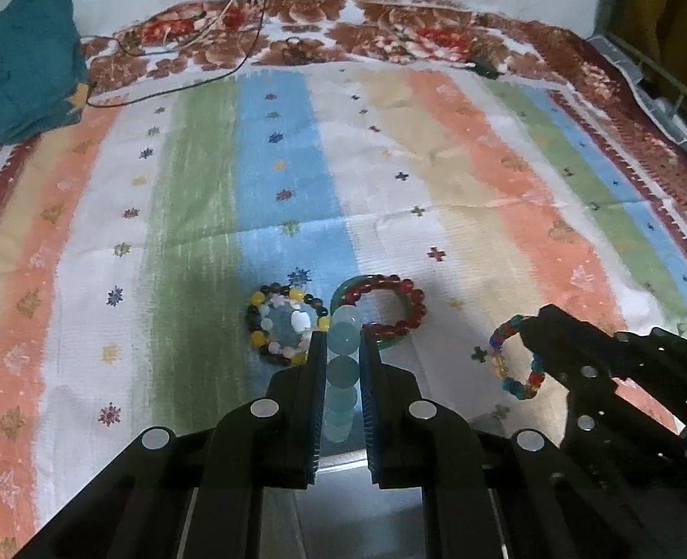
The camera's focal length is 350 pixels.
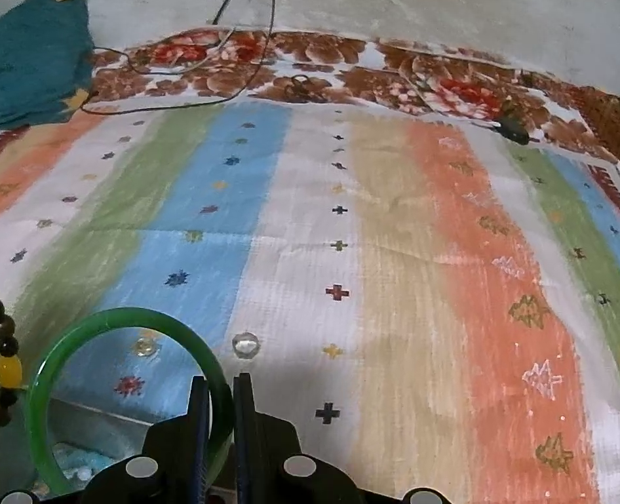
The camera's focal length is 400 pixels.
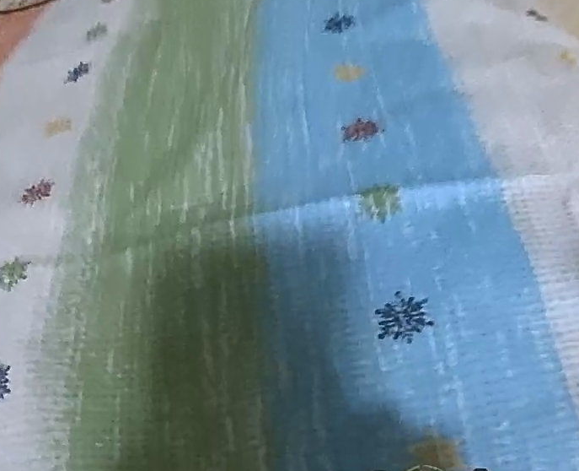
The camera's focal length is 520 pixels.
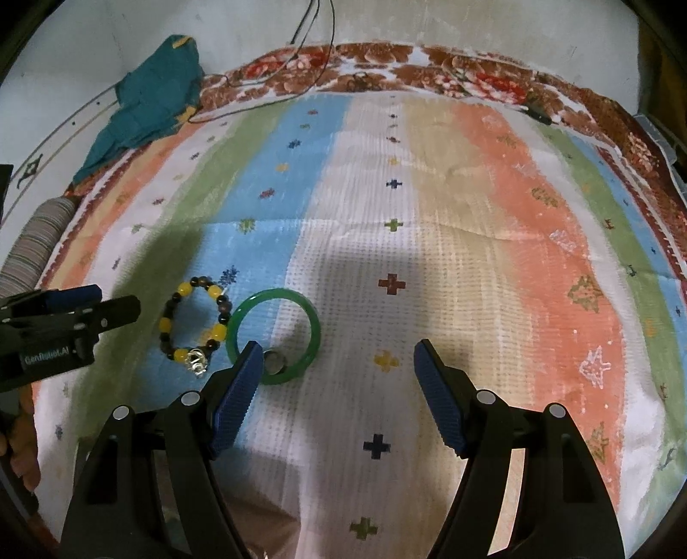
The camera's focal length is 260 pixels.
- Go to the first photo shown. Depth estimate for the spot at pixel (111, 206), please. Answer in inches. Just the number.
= 14.2
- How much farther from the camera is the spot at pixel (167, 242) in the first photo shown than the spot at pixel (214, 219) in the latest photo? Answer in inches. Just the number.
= 2.9
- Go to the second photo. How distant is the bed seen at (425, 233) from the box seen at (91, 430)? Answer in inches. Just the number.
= 14.1
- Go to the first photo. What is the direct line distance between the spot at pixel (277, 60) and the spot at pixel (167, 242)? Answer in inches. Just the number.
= 19.1
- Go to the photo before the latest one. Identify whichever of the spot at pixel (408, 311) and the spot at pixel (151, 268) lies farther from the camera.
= spot at pixel (151, 268)
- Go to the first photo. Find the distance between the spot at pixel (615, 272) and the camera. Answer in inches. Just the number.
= 14.7
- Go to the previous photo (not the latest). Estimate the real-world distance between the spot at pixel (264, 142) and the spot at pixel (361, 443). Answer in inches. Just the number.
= 6.5
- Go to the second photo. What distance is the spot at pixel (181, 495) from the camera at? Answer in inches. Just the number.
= 2.6
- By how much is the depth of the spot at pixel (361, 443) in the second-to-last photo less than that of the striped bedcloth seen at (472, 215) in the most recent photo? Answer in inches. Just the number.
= 2.1
